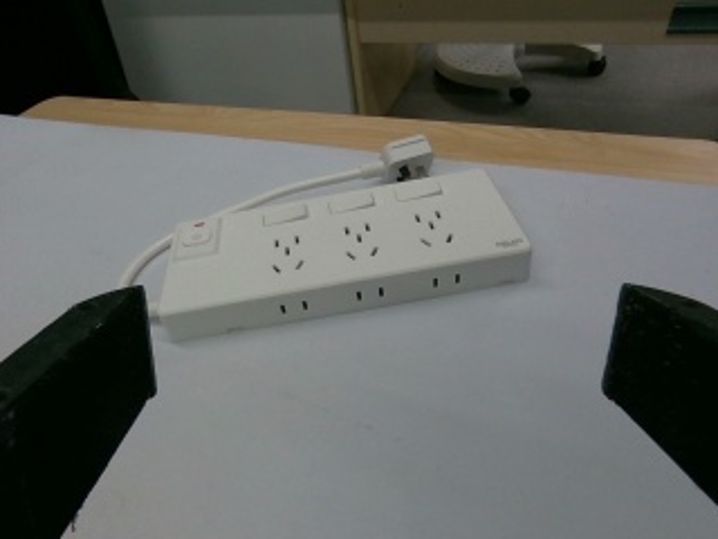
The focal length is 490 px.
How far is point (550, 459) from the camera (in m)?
0.21
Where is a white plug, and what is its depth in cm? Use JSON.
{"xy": [407, 153], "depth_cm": 34.2}
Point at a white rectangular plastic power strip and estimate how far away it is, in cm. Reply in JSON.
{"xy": [351, 263], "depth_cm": 27.9}
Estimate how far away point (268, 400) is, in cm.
25.0
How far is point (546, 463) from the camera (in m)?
0.21
